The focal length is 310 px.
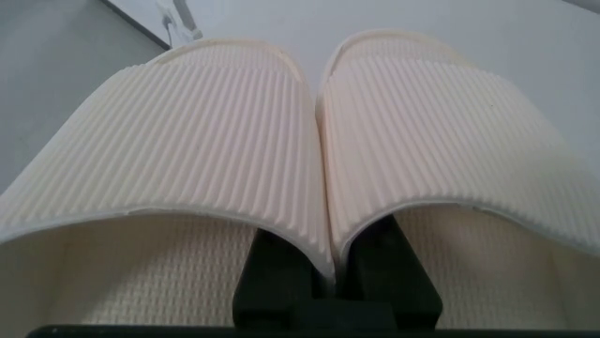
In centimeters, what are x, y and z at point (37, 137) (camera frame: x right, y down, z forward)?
(-117.7, -13.6, 138.2)

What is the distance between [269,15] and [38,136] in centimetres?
131.6

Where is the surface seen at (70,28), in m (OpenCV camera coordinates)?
(-1.182, -0.724, 1.595)

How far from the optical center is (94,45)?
153.5cm

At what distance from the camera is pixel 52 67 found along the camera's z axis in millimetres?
1524

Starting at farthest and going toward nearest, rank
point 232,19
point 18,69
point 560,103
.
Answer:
point 18,69 → point 232,19 → point 560,103

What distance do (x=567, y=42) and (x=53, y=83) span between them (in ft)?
6.242

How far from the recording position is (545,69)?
29.8cm

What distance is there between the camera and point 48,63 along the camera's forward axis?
1.534 meters

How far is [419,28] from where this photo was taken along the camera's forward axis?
0.332m

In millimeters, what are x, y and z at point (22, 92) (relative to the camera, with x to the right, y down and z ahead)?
(-1327, -362, 1476)

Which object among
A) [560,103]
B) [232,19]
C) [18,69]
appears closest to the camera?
[560,103]

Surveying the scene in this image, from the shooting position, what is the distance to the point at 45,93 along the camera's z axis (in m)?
1.479

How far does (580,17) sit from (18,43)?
7.032 feet

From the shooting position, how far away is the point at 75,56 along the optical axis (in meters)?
1.528

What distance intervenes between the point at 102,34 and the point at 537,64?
6.051ft

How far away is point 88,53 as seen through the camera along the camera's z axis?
1524mm

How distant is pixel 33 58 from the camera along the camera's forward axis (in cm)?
153.2

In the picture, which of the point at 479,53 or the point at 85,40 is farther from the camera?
the point at 85,40

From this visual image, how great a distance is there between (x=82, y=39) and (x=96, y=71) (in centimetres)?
23.6

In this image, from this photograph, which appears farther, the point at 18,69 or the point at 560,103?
the point at 18,69

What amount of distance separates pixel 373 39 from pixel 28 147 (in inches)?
68.14
